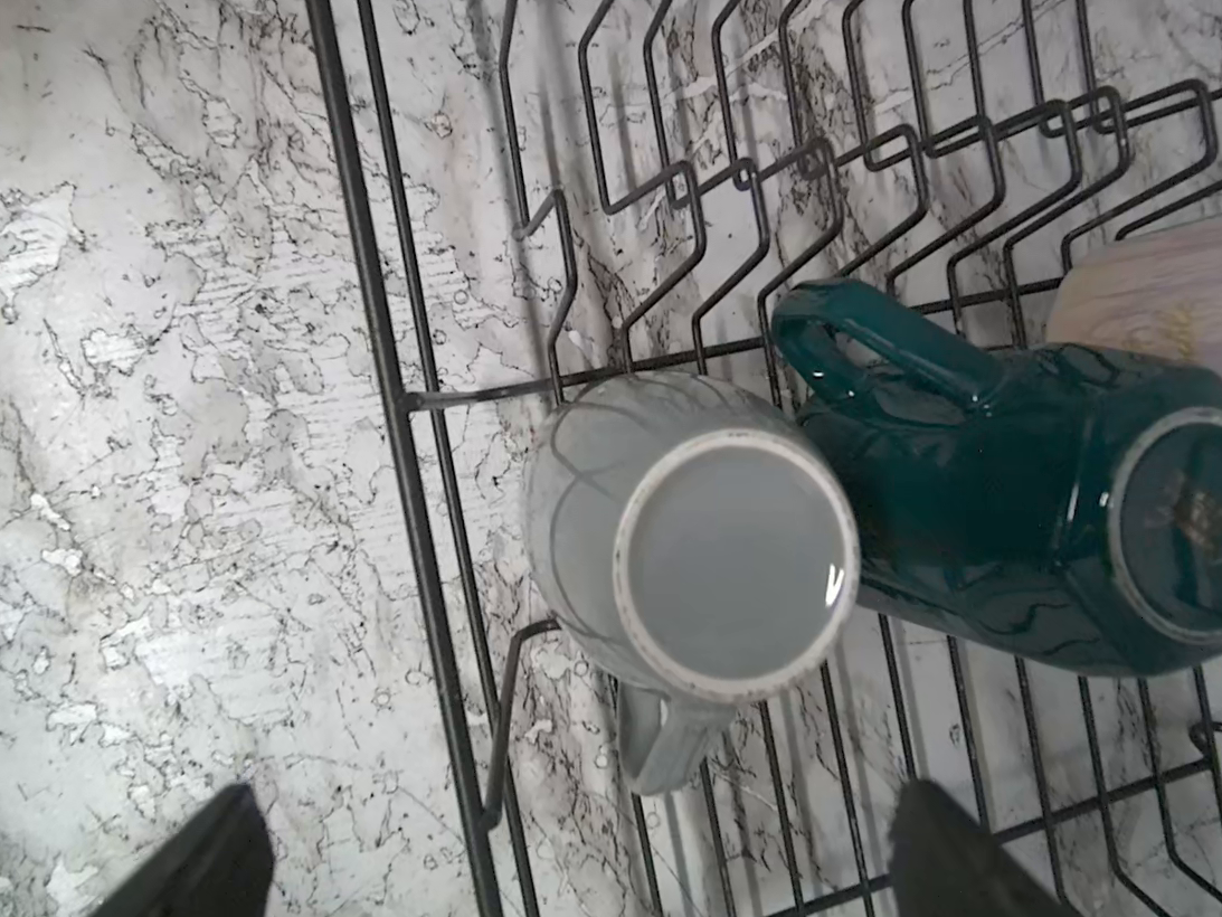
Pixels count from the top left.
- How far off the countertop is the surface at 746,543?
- 0.133 m
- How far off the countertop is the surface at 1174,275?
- 0.082 m
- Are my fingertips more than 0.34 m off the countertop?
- nope
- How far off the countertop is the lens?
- 0.277 m
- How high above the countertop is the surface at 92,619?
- 0.000 m
